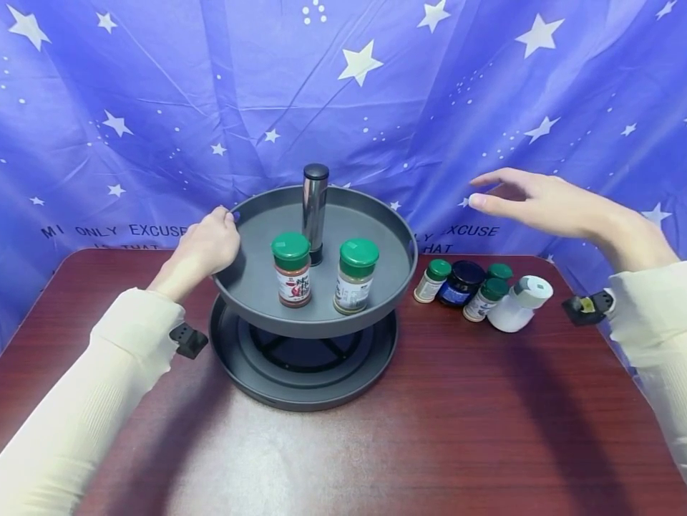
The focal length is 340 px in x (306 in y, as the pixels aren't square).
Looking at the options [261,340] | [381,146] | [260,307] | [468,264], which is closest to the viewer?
[260,307]

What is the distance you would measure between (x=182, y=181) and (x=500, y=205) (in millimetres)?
453

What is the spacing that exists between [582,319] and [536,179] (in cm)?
15.8

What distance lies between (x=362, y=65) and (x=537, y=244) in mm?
557

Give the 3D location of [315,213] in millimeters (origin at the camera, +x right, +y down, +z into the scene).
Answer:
(-31, -53, 361)

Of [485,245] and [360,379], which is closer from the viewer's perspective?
[360,379]

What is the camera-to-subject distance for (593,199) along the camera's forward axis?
0.336 m

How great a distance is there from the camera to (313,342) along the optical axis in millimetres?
551

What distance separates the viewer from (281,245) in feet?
1.025

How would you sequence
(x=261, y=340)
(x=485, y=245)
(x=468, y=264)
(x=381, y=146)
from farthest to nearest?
(x=485, y=245), (x=468, y=264), (x=261, y=340), (x=381, y=146)

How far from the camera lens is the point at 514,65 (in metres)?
0.463

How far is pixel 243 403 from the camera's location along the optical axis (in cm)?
47.5

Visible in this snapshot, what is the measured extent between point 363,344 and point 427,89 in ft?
1.353

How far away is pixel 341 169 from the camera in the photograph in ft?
1.679

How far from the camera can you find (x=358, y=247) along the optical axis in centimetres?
31.6

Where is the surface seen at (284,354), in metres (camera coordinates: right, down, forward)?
(-0.094, 0.170, 0.526)

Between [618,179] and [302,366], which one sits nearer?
[302,366]

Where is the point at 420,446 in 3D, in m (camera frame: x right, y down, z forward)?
(0.103, 0.284, 0.474)

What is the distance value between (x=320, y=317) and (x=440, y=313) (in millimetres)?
341

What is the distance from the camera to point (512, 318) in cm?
59.9

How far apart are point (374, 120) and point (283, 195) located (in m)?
0.168

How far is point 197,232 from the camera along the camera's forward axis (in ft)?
1.172
